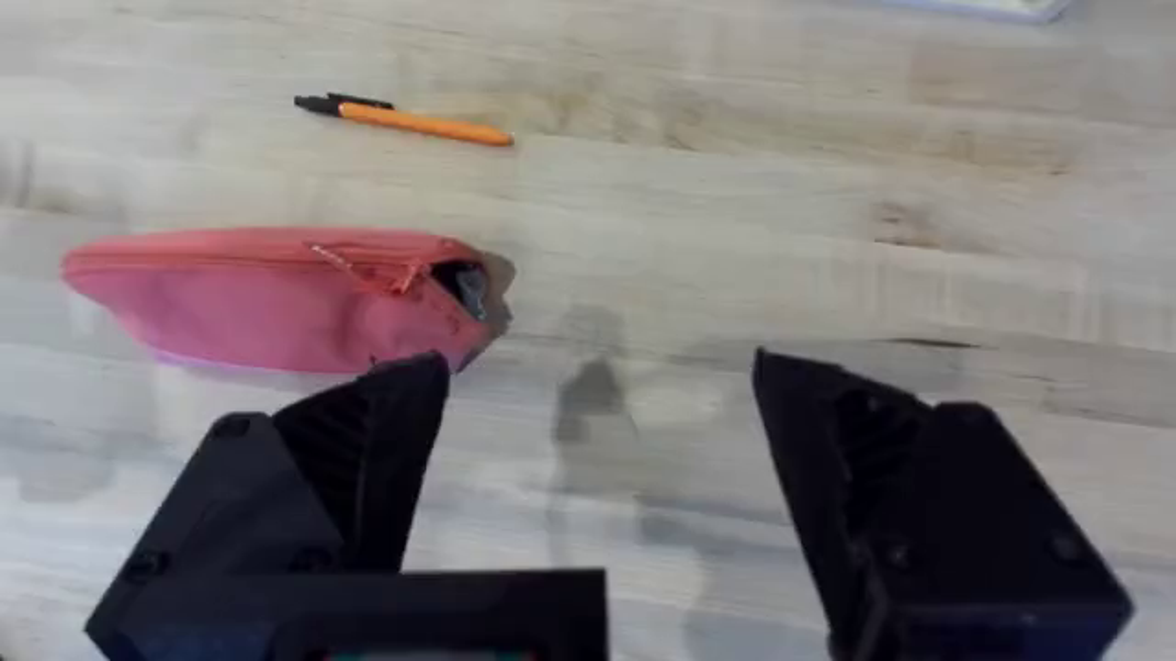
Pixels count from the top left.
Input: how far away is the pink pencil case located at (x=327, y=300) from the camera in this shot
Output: 35.9 centimeters from the camera.
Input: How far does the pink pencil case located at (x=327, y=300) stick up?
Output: I'd say 9.1 centimeters.
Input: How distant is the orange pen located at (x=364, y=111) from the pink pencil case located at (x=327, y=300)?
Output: The distance is about 14.8 centimeters.
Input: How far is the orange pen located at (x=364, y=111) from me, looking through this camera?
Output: Roughly 43.7 centimeters.
